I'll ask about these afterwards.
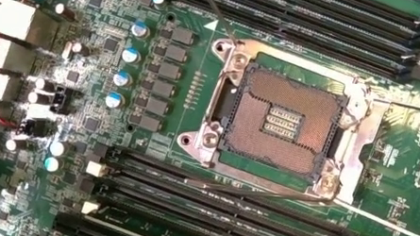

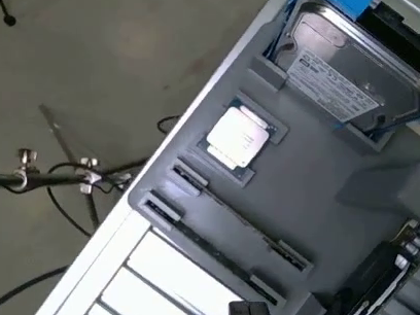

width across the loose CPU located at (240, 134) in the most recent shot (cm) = 4.3
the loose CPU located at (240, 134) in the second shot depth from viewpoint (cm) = 34.3
